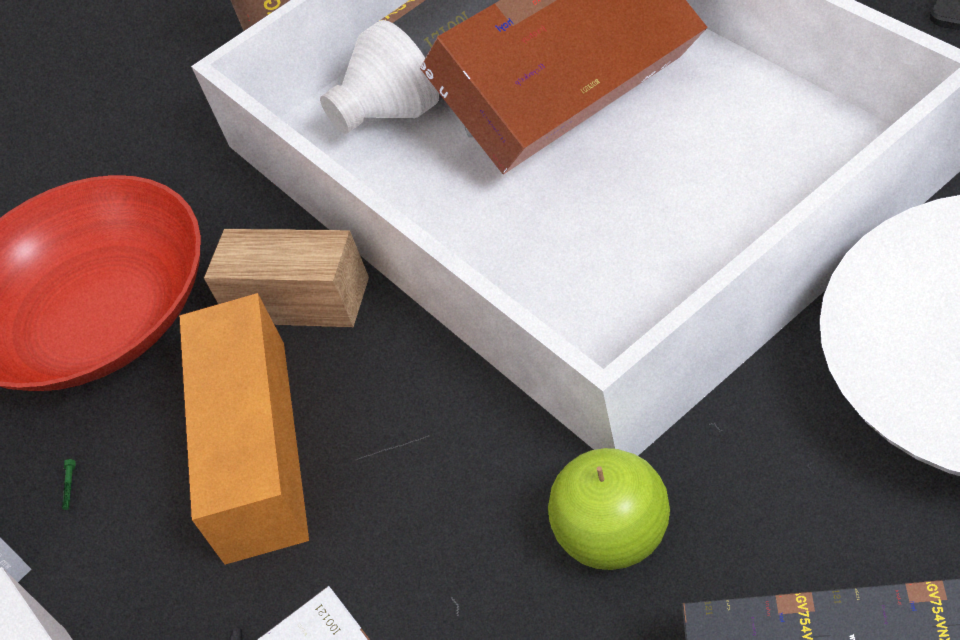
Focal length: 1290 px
<question>What distance is there between the bowl at 91,278 and the spot at 789,5, in millimetres?</question>
<answer>Best guess: 487mm.</answer>
<question>Not the pixel distance, the real one: how far is the box at 551,65 from the block at 240,431, in millimetres?</question>
<answer>approx 296mm</answer>
<question>Report the depth value at the box at 551,65. I need it in millimetres.</question>
<answer>Around 796mm.</answer>
<question>Is the camera closer to the block at 240,431 than to the bowl at 91,278? Reply YES or NO.</question>
<answer>YES</answer>
<question>Work out how far the spot at 789,5 is from the camera's viewpoint. I need it in millimetres.</question>
<answer>Around 809mm.</answer>
<question>Say the depth of the spot at 113,589. I need it in millimetres.</question>
<answer>The spot at 113,589 sits about 707mm away.</answer>
<question>Between the spot at 260,617 and the spot at 113,589, what's the distance, in millimetres?</question>
<answer>approx 91mm</answer>
<question>Which is the more faraway one, the spot at 85,68 or the spot at 680,105?</question>
<answer>The spot at 85,68 is farther.</answer>
